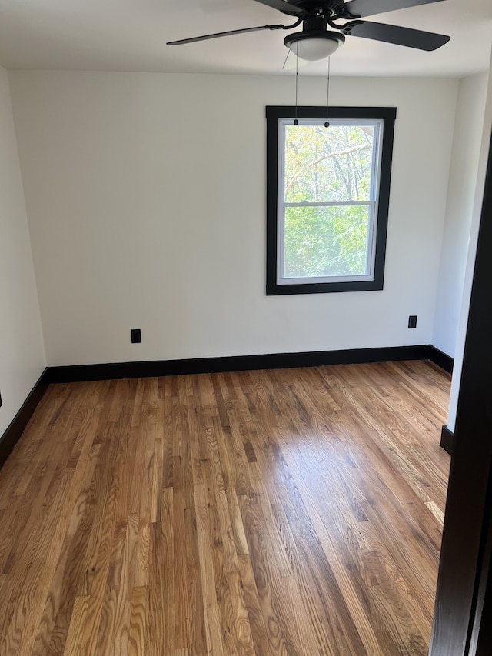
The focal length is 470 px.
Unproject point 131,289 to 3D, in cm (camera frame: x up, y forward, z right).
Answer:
(31, 373, -91)

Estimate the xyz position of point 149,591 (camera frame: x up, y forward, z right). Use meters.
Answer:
(-1.05, 1.85, -0.38)

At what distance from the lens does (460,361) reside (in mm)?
2545

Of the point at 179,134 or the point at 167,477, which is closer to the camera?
the point at 167,477

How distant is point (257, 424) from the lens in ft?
10.4

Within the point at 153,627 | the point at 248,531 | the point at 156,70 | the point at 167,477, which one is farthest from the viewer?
the point at 156,70

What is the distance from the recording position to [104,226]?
3570 mm

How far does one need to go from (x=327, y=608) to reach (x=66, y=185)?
317 cm

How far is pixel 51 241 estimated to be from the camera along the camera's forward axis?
3537mm

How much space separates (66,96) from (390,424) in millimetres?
3210

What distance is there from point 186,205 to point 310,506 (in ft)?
7.82

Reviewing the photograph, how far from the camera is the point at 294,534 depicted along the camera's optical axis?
215 cm

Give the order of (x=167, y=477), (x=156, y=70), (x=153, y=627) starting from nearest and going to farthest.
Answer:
(x=153, y=627) < (x=167, y=477) < (x=156, y=70)

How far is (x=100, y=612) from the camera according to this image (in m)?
1.76

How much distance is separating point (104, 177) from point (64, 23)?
1.28 meters

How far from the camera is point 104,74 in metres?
3.29

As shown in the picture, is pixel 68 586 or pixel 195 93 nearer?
pixel 68 586

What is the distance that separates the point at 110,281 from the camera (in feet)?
12.1

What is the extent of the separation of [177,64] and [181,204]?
96cm

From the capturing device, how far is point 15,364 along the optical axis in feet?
10.1

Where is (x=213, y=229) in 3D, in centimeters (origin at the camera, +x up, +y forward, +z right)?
(78, 371, -26)

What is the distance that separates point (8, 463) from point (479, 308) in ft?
9.26

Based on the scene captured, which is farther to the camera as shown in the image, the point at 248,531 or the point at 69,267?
the point at 69,267
